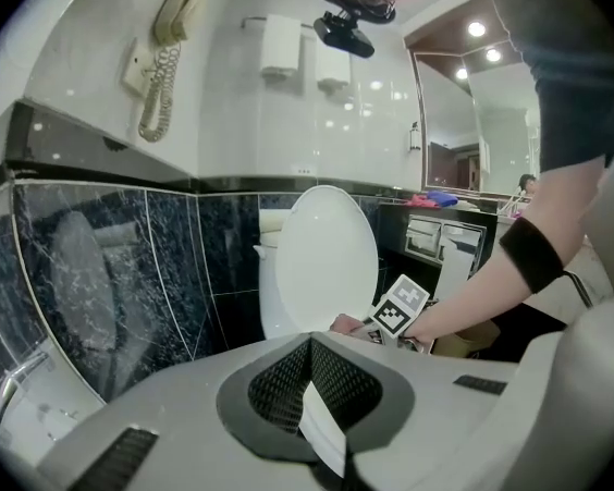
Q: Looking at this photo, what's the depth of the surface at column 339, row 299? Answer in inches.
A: ~19.7 in
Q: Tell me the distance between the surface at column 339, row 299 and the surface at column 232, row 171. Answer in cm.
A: ~58.2 cm
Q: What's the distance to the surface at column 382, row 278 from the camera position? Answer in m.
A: ~0.923 m
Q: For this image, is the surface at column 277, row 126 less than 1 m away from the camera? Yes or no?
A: yes
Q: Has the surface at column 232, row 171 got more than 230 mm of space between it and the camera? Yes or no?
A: yes
